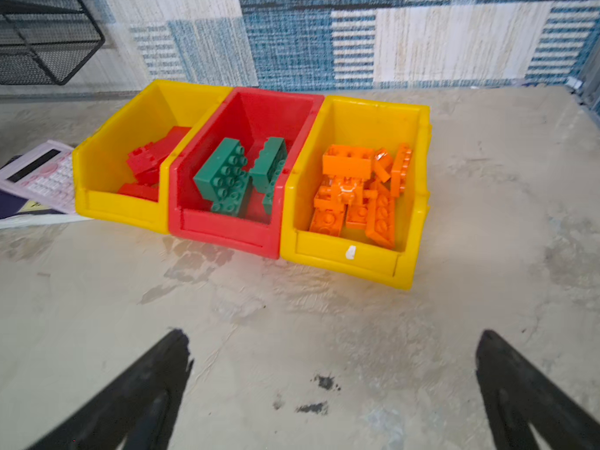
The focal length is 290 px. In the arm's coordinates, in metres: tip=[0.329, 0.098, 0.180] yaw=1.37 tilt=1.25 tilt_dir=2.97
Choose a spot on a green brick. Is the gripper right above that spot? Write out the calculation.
Green brick: at (220, 171)
Going straight down, the gripper lands at: (347, 434)
Gap right in the image ≈ -0.124 m
Gap up in the image ≈ 0.200 m
Image right, in the arm's axes = (cos(yaw), sin(yaw)) = (cos(1.37), sin(1.37)) = (0.199, 0.980)
Image up, in the arm's axes = (-sin(yaw), cos(yaw)) = (-0.980, 0.199)
Move = gap right * image right + gap up * image up = -0.124 * (0.199, 0.980) + 0.200 * (-0.980, 0.199) = (-0.221, -0.082) m
New position = tip + move = (0.329, 0.098) + (-0.221, -0.082) = (0.108, 0.016) m
Distance to move = sqrt((-0.221)^2 + (-0.082)^2) = 0.236 m
Lined up (within 0.02 m)? 0.236 >= 0.02, so no
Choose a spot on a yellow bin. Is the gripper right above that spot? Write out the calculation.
Yellow bin: at (353, 121)
Going straight down, the gripper lands at: (347, 434)
Gap right in the image ≈ 0.021 m
Gap up in the image ≈ 0.268 m
Image right, in the arm's axes = (cos(yaw), sin(yaw)) = (cos(1.37), sin(1.37)) = (0.199, 0.980)
Image up, in the arm's axes = (-sin(yaw), cos(yaw)) = (-0.980, 0.199)
Move = gap right * image right + gap up * image up = 0.021 * (0.199, 0.980) + 0.268 * (-0.980, 0.199) = (-0.258, 0.074) m
New position = tip + move = (0.329, 0.098) + (-0.258, 0.074) = (0.071, 0.172) m
Distance to move = sqrt((-0.258)^2 + 0.074^2) = 0.268 m
Lined up (within 0.02 m)? 0.268 >= 0.02, so no
